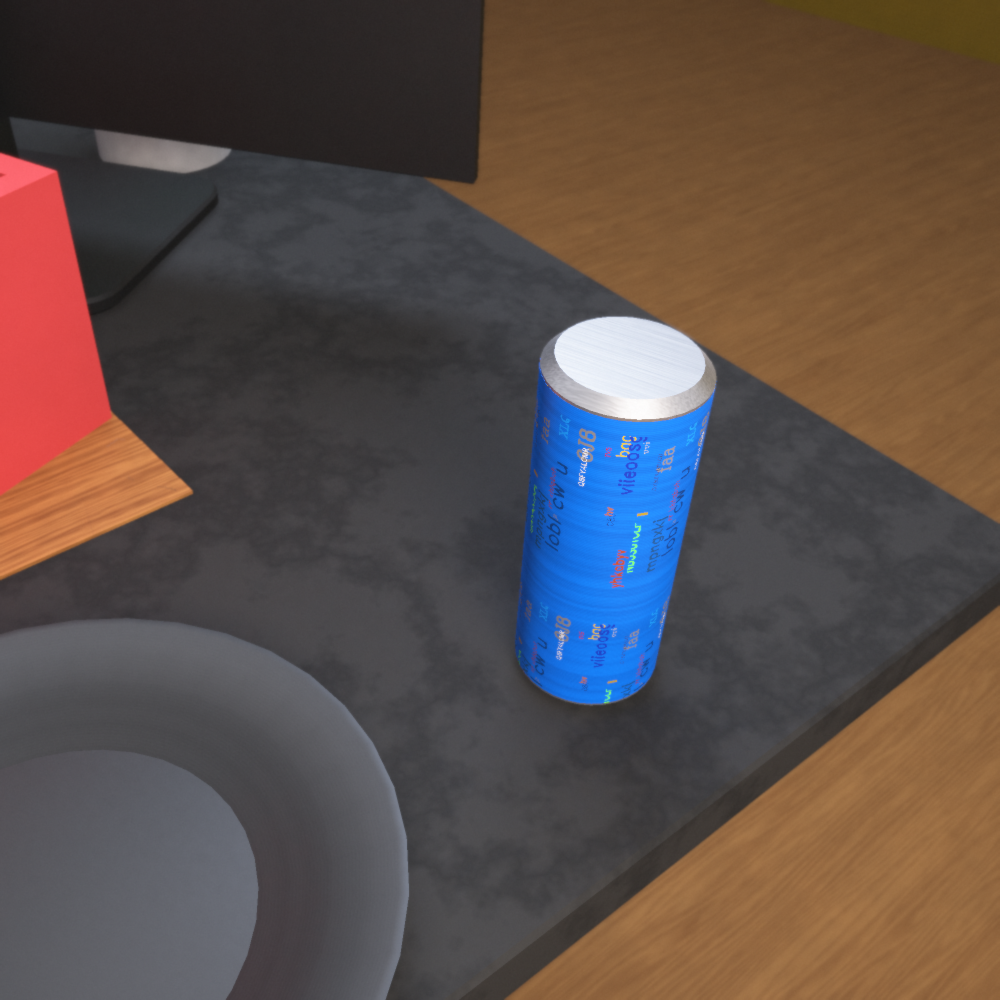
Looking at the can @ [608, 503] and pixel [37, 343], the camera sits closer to the can @ [608, 503].
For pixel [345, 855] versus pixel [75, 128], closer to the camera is pixel [345, 855].
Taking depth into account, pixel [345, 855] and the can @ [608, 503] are 13.2 cm apart.
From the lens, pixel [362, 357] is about 55.6 cm away.
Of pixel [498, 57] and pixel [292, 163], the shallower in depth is pixel [292, 163].
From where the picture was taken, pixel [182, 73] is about 55.5 cm away.
